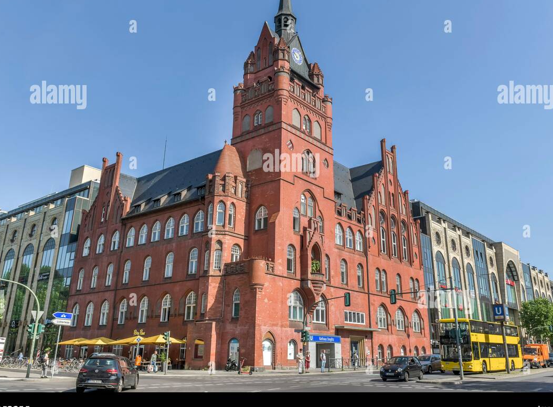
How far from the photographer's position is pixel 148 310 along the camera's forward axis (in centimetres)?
5009

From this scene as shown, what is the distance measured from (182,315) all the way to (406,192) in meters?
35.2

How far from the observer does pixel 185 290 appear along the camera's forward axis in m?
47.1

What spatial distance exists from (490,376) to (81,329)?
145 feet

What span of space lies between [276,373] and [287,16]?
138ft

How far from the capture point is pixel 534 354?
62.1 m

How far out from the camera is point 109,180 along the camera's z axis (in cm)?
6082

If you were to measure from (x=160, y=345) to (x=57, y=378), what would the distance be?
1478 centimetres

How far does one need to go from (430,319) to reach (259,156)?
40.7 metres

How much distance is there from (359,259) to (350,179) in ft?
44.1

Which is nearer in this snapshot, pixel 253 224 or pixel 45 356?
pixel 45 356

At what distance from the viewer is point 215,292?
142 ft

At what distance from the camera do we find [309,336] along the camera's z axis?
1564 inches

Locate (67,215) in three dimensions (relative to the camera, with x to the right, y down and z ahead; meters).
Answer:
(-28.98, 1.57, 66.53)

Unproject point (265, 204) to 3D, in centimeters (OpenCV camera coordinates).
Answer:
(-106, 9, 4709)

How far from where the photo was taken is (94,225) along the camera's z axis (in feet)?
200

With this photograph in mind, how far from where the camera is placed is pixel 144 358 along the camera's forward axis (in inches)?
1888

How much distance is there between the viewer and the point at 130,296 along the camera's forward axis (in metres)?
52.5

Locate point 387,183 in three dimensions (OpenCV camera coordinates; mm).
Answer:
(14901, -2675, 62382)
